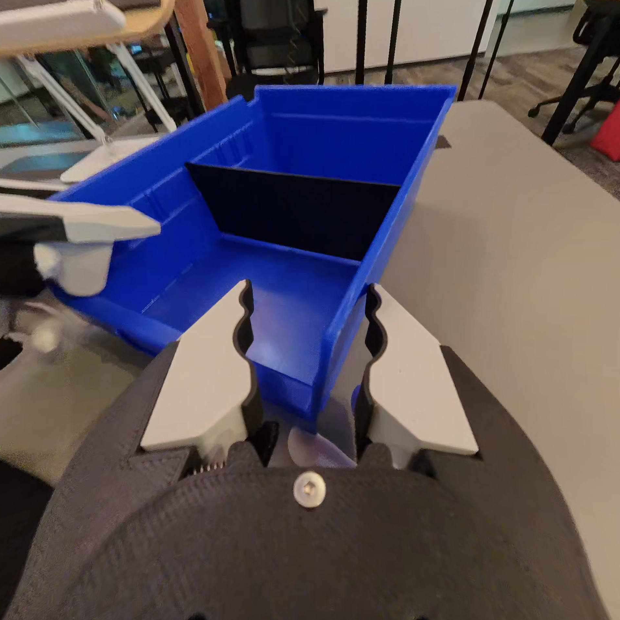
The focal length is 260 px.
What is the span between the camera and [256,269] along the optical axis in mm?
257

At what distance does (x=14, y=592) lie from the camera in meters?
0.122

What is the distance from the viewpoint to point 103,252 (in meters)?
0.172

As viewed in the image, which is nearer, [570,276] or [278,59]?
[570,276]

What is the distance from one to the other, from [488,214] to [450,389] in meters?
0.281

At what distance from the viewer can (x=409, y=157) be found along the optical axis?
0.269 m

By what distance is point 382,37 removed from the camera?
3.259 meters

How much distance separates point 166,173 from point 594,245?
0.387 m

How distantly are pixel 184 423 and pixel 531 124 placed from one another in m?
3.098

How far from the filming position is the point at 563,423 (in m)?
0.154

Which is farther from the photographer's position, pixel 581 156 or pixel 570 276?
pixel 581 156

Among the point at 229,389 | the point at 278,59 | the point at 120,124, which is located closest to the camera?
the point at 229,389

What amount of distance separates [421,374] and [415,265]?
18.8 centimetres

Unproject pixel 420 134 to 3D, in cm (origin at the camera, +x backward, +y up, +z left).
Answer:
(-25.3, 16.7, -10.6)

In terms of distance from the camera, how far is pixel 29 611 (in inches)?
1.53

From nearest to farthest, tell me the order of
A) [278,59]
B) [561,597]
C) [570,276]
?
[561,597], [570,276], [278,59]

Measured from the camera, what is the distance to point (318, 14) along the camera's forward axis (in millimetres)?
1318

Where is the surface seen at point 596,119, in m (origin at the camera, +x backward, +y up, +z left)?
(-2.030, 1.456, -2.195)

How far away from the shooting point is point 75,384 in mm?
201

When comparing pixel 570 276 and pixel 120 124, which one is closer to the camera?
pixel 570 276

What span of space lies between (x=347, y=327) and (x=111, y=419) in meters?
0.087

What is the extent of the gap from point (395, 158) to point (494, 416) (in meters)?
0.283

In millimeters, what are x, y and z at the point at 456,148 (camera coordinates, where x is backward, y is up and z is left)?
(-382, 233, -211)
